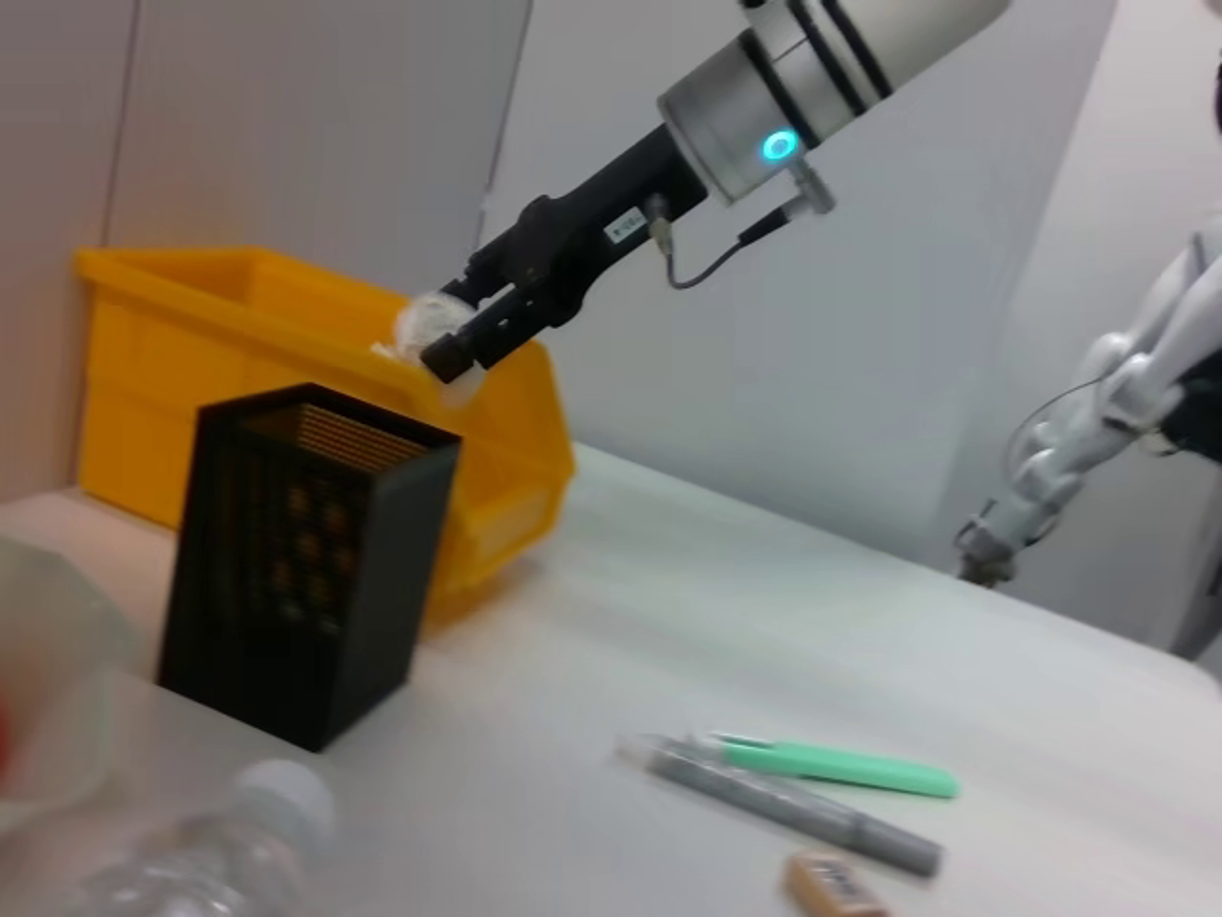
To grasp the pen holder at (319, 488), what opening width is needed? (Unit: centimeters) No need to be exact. Approximately 9 centimeters.
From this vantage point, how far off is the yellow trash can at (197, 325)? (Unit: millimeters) Approximately 528 millimeters.
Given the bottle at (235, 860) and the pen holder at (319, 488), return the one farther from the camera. The pen holder.
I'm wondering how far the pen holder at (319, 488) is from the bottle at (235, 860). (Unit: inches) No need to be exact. Approximately 6 inches.
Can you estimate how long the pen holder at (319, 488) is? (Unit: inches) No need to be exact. Approximately 5 inches.
